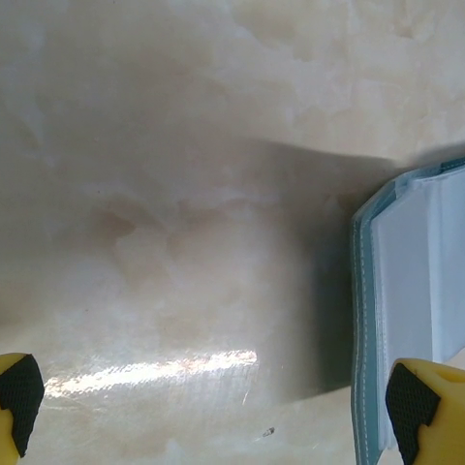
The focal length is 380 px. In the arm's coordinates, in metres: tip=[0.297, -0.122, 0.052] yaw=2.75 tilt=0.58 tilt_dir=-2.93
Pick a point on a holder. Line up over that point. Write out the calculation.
Holder: pixel (436, 291)
Going straight down, the gripper lands at: (156, 322)
Error right in the image ~ 0.135 m
Error up in the image ~ -0.003 m
Image right, in the arm's axes = (cos(yaw), sin(yaw)) = (cos(2.75), sin(2.75)) = (-0.924, 0.382)
Image up, in the arm's axes = (-sin(yaw), cos(yaw)) = (-0.382, -0.924)
Move = error right * image right + error up * image up = 0.135 * (-0.924, 0.382) + (-0.003) * (-0.382, -0.924) = (-0.124, 0.054) m
Goal = tip + move = (0.297, -0.122) + (-0.124, 0.054) = (0.173, -0.068) m
Distance to move = sqrt((-0.124)**2 + 0.054**2) = 0.135 m
Lined up to begin with (within 0.02 m)? 0.135 >= 0.02, so no
